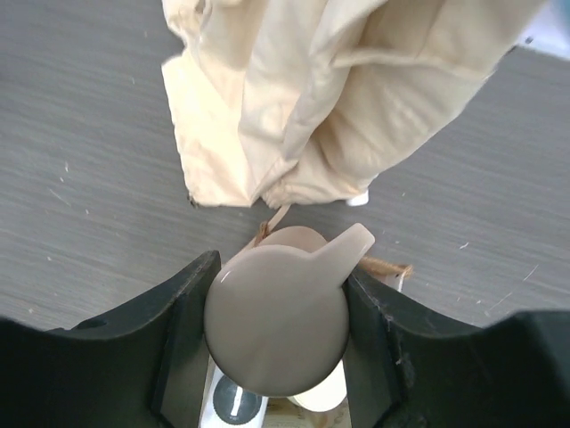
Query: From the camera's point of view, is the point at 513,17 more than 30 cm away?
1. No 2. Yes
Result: 1
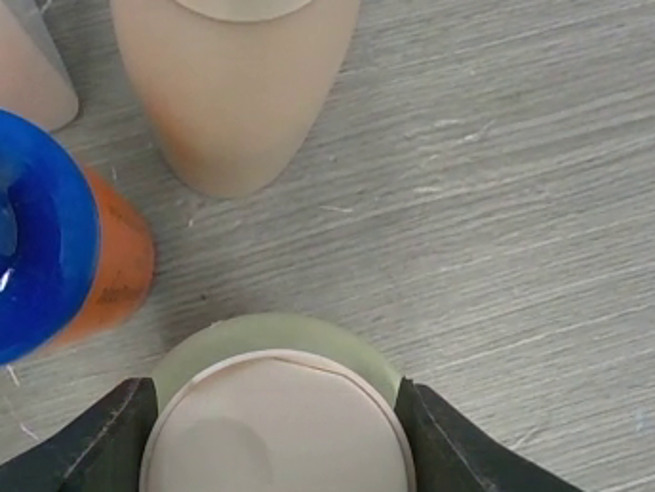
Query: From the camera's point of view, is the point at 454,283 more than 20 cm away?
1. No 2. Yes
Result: 2
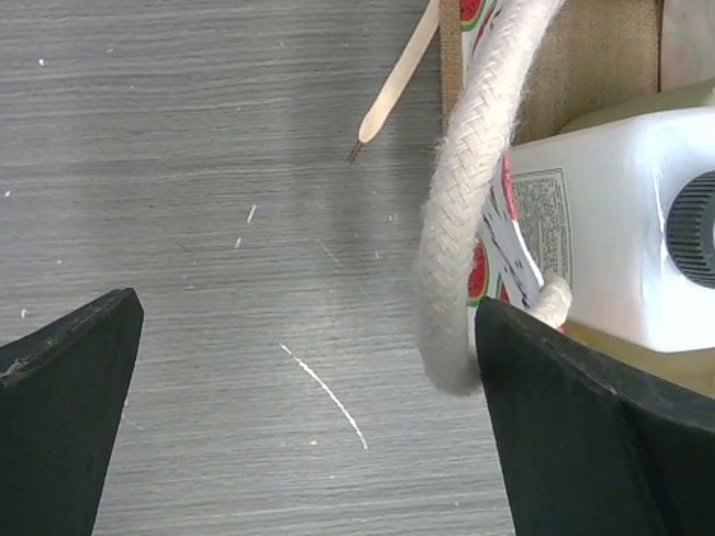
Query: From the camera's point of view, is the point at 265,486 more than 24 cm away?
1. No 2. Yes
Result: 2
